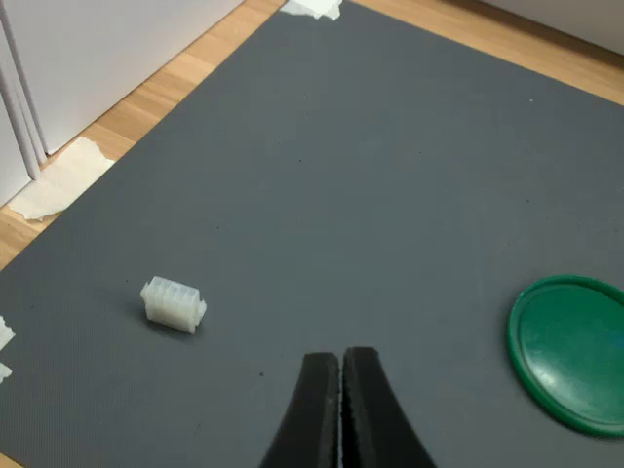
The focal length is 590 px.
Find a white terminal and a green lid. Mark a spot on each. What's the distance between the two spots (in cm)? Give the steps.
White terminal: pixel (174, 305), depth ≈ 27.5 cm
Green lid: pixel (570, 354), depth ≈ 30.3 cm
Difference across the image ≈ 19.7 cm
Depth difference = 30.3 − 27.5 = 2.8 cm
Straight-line distance = √(difference across the image² + depth difference²) = √(19.7² + 2.8²) = 19.9 cm
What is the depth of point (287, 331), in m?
0.29
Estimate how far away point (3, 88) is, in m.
0.30
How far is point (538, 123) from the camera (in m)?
0.41
